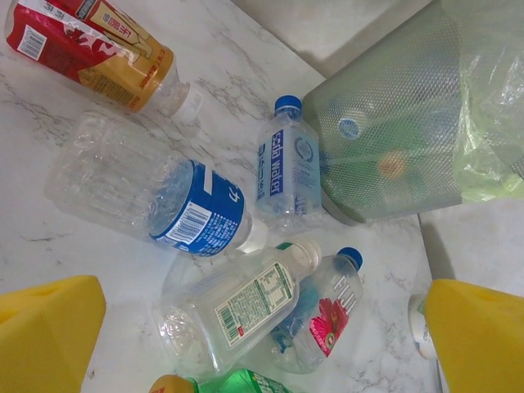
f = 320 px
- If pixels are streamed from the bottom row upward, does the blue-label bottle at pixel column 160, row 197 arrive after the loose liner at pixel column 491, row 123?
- no
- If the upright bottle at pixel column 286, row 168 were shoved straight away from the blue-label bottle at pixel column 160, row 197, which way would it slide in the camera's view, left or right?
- right
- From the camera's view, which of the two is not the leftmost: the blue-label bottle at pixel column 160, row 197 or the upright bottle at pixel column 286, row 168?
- the upright bottle
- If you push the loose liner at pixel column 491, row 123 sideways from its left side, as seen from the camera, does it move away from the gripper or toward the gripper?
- away from the gripper
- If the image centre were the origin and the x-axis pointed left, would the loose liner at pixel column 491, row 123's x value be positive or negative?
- negative
